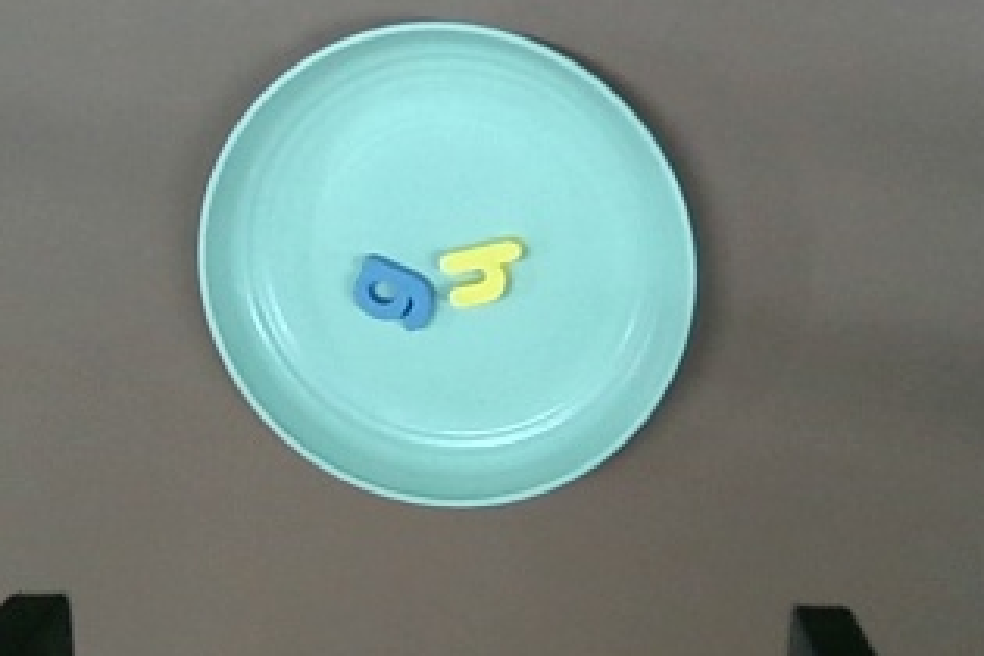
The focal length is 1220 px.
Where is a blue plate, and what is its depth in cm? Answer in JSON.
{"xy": [448, 238], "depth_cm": 49.8}
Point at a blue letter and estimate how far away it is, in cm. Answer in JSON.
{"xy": [398, 295], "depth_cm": 49.9}
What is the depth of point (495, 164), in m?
0.49
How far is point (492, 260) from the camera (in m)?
0.49
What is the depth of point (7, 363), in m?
0.54
